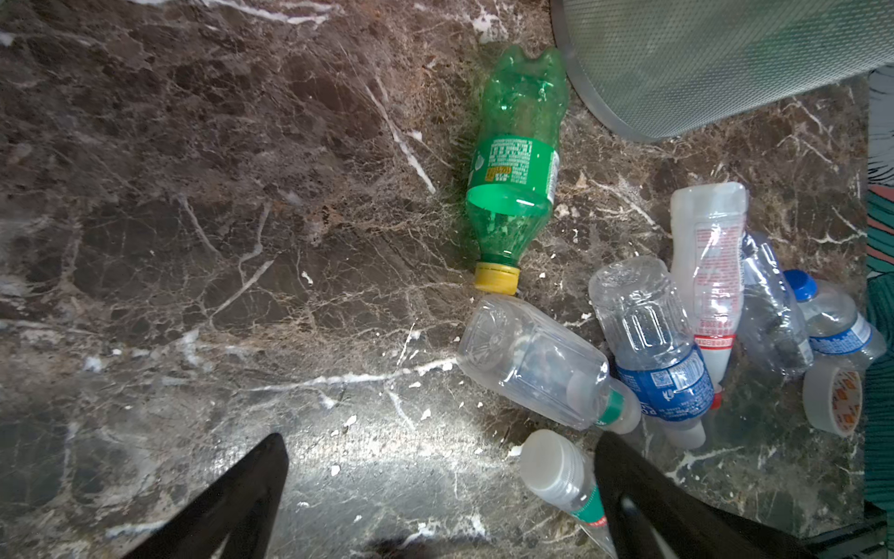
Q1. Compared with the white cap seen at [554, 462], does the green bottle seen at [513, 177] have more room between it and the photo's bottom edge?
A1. yes

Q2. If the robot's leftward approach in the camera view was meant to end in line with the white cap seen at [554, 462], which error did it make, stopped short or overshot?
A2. overshot

